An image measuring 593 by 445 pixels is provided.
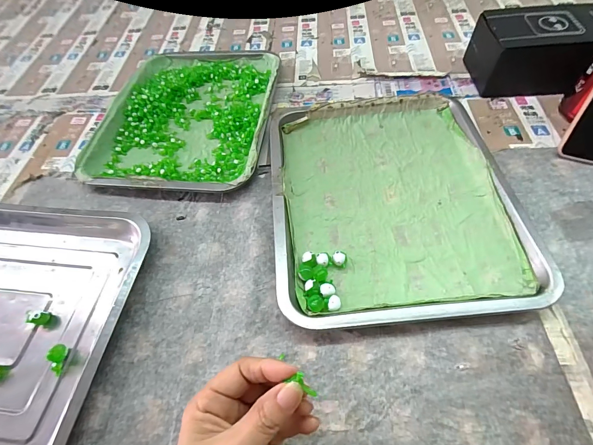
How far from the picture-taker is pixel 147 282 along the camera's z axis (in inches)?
13.52

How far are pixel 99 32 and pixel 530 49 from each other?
0.771 meters

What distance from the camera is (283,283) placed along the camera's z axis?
0.311 metres

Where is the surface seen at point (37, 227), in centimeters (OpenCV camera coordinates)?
(-31.0, 0.6, 38.4)

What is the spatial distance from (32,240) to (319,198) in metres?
0.342

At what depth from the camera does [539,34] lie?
42.1 cm

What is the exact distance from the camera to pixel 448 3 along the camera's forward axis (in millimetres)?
623

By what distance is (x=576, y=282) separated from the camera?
12.14 inches

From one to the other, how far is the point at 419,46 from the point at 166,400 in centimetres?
62.1

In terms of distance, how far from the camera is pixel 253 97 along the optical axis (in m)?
0.495

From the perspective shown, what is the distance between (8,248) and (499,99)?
0.667m

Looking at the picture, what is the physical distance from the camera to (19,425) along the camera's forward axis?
0.270 meters

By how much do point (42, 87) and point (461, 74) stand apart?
70.9 centimetres

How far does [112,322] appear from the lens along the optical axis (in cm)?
30.0

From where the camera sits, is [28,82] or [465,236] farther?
[28,82]

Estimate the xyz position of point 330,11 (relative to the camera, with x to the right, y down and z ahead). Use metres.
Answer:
(0.068, -0.420, 0.639)

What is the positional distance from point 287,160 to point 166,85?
0.252 meters

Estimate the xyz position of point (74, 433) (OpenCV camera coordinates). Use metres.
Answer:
(-0.184, 0.175, 0.266)

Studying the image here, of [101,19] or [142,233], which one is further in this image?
[101,19]

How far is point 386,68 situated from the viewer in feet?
1.725

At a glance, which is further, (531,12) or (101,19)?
(101,19)

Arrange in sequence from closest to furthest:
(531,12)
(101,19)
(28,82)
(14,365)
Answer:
(14,365) < (531,12) < (28,82) < (101,19)

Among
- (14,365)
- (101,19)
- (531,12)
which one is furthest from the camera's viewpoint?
(101,19)
